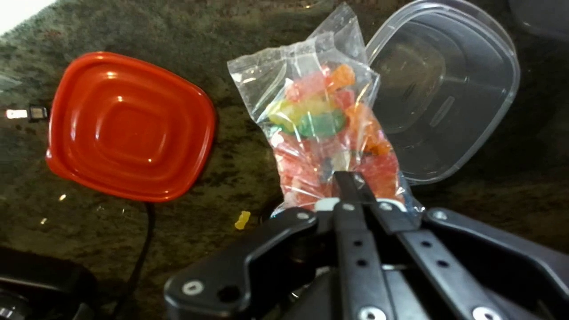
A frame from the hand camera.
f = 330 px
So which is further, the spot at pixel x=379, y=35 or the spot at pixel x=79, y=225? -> spot at pixel x=79, y=225
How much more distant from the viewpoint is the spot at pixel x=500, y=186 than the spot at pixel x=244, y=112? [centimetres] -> 10.1
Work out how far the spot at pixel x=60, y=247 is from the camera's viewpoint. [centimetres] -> 42.6
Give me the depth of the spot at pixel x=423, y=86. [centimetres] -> 38.1
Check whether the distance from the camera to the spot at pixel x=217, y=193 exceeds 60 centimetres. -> no
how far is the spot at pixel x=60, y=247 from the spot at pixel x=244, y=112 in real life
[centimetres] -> 30.3
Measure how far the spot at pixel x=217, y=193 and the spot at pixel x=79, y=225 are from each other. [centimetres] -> 17.9
